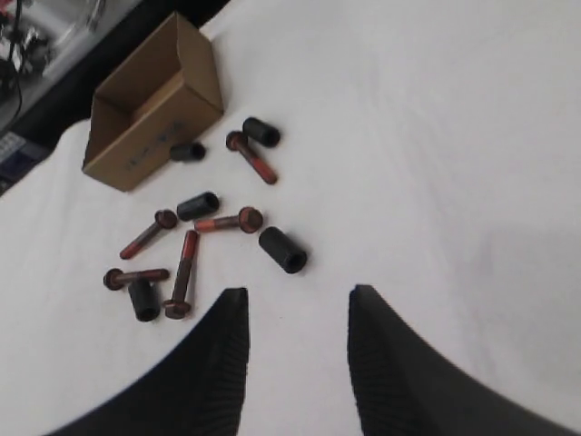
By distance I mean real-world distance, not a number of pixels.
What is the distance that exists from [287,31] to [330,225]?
0.249 m

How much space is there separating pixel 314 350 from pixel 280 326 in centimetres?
3.3

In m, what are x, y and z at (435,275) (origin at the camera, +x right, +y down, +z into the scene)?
(0.071, 0.039, 0.228)

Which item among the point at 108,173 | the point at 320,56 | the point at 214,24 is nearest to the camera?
the point at 320,56

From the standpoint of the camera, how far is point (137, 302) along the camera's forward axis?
0.360m

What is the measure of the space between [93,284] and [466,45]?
1.355 ft

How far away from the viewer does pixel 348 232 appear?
0.278m

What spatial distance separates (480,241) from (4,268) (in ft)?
2.331

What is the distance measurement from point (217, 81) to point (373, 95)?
23.1 centimetres

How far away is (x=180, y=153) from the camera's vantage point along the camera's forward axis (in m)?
0.438

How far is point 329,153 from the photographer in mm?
325

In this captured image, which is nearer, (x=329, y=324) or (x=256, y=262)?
(x=329, y=324)

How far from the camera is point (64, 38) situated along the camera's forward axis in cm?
81.7

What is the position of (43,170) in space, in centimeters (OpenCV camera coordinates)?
(-44.5, -5.1, 79.4)

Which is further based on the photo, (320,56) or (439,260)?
(320,56)

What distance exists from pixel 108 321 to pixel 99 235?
0.440ft

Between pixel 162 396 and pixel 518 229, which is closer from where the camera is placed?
pixel 162 396

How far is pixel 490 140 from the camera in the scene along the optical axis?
24.3 cm

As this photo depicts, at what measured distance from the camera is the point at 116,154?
464mm

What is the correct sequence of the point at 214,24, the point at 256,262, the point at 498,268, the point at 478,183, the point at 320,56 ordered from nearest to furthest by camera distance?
the point at 498,268, the point at 478,183, the point at 256,262, the point at 320,56, the point at 214,24

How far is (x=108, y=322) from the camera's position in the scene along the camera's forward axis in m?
0.417

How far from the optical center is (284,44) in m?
0.444

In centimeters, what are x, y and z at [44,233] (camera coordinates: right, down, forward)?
(-35.5, 4.9, 63.8)
